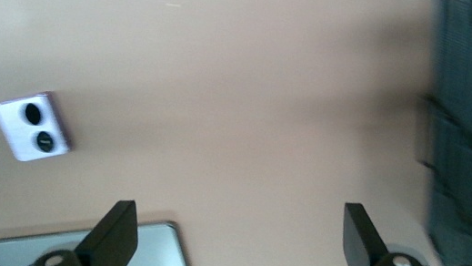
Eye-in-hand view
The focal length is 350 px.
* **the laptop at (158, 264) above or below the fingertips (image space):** below
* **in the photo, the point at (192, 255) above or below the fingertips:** below
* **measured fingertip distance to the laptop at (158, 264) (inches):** 17.1
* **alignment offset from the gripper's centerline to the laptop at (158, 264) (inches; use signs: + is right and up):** [-5.7, -9.7]
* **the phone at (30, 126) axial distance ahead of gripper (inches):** 12.0
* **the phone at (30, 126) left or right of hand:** left
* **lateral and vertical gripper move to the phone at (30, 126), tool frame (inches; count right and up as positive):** [-12.0, -1.3]
